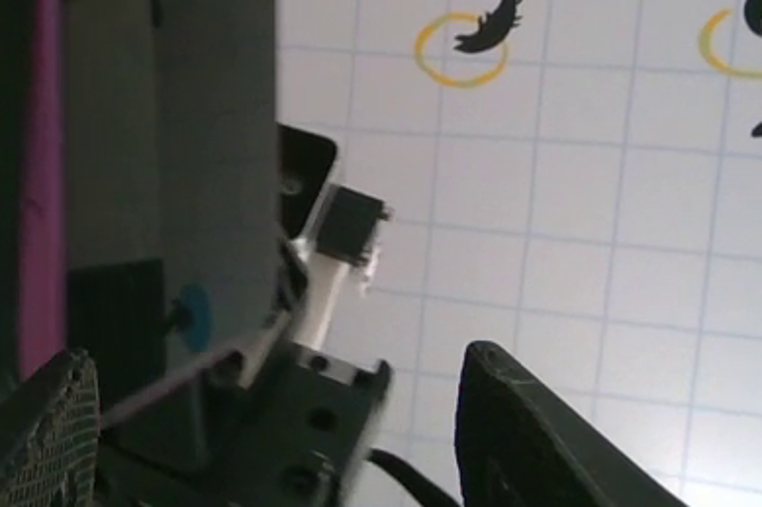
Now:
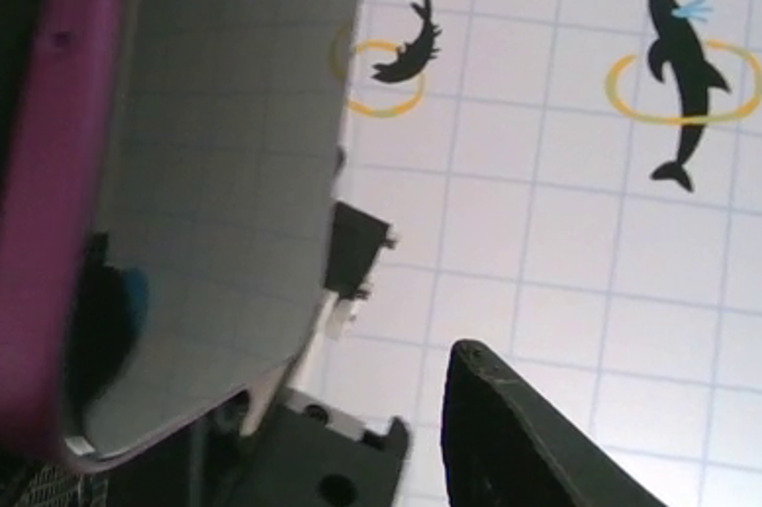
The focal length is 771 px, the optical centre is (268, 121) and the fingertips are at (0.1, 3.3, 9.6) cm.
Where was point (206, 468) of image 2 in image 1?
[208, 408]
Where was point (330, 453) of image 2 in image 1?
[320, 393]
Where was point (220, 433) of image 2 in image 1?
[215, 389]
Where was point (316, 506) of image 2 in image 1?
[304, 431]
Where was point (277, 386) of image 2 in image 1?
[271, 348]
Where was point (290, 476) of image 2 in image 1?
[293, 418]
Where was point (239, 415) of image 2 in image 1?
[235, 373]
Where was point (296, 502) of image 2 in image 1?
[289, 430]
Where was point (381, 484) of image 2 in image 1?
[356, 412]
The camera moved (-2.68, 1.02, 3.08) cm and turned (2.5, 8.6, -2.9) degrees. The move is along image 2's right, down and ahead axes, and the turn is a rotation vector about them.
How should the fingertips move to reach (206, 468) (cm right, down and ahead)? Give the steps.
In image 1: (208, 408)
Lens distortion: small
With the camera's turn undone = (208, 408) rotated by (-2.5, -8.6, 2.9) degrees = (71, 448)
Shift in x = 71 - 206 = -135 px
Pixels from centre = 71 - 268 = -197 px
Depth = (focal length * move right - pixels from centre * move ahead) / shift = (771 * (-2.68) - (-197) * 3.08) / (-135) = (-2066.28 - (-606.76)) / (-135) = -1459.52 / (-135) = 10.8 cm
Right of the camera = (x - centre x) * depth / focal length = (206 - 268) * 10.8 / 771 = -0.9 cm
Down from the camera = (y - centre y) * depth / focal length = (468 - 121) * 10.8 / 771 = 4.9 cm
Offset = (right, down, depth) - fingertips = (-0.9, 4.9, 10.8) - (0.1, 3.3, 9.6) = (-1.0, 1.6, 1.2) cm
Would the fingertips close on that exact spot? no
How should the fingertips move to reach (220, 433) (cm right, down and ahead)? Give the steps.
In image 1: (215, 389)
Lens distortion: small
With the camera's turn undone = (215, 389) rotated by (-2.5, -8.6, 2.9) degrees = (80, 428)
Shift in x = 80 - 220 = -140 px
Pixels from centre = 80 - 268 = -188 px
Depth = (focal length * move right - pixels from centre * move ahead) / shift = (771 * (-2.68) - (-188) * 3.08) / (-140) = (-2066.28 - (-579.04)) / (-140) = -1487.24 / (-140) = 10.6 cm
Right of the camera = (x - centre x) * depth / focal length = (220 - 268) * 10.6 / 771 = -0.7 cm
Down from the camera = (y - centre y) * depth / focal length = (433 - 121) * 10.6 / 771 = 4.3 cm
Offset = (right, down, depth) - fingertips = (-0.7, 4.3, 10.6) - (0.1, 3.3, 9.6) = (-0.8, 1.0, 1.0) cm
Would the fingertips close on that exact spot? maybe
